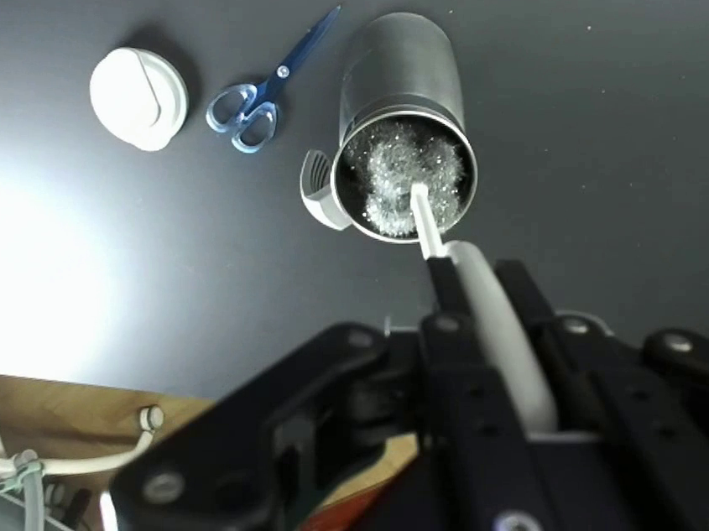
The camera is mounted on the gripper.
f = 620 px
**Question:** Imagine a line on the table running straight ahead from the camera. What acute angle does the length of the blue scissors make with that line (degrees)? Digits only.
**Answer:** 42

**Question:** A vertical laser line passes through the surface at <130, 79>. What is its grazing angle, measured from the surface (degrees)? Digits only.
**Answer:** 88

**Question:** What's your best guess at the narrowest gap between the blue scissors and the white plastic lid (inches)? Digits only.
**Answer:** 0.7

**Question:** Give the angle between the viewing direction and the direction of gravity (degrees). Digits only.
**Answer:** 32

